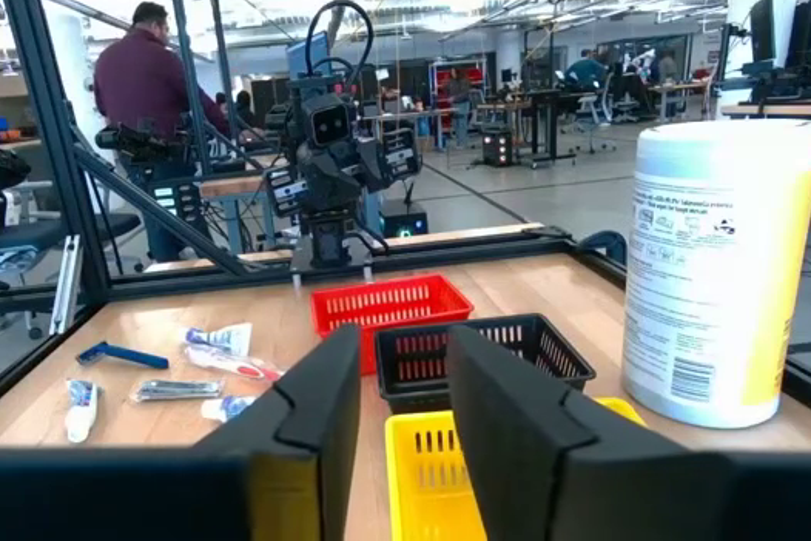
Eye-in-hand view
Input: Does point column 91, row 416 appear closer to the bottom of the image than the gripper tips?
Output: Yes
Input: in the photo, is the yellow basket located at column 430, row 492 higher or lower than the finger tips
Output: Lower
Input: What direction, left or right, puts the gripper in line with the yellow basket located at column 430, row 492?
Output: Right
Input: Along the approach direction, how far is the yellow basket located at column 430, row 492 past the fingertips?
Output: Approx. 6.3 inches
